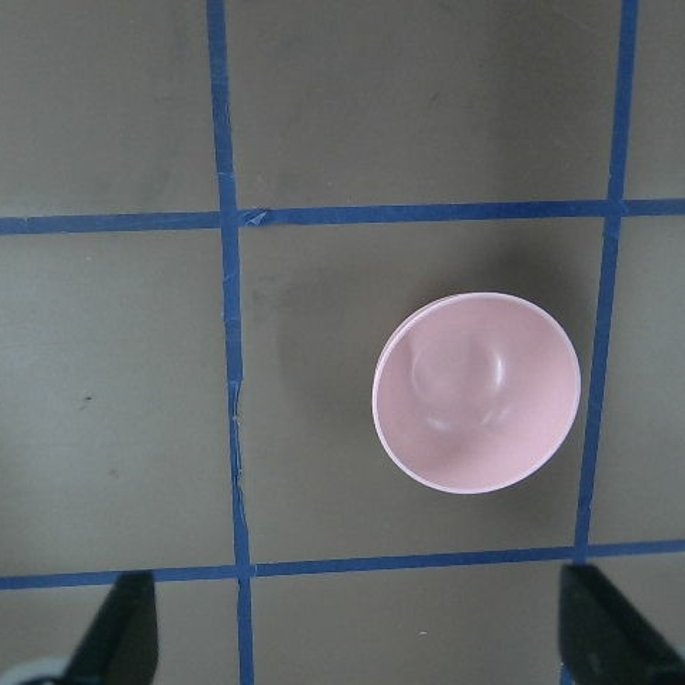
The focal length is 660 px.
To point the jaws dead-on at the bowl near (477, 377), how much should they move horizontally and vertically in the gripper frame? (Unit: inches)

Right: 3.8 inches / up: 0.4 inches.

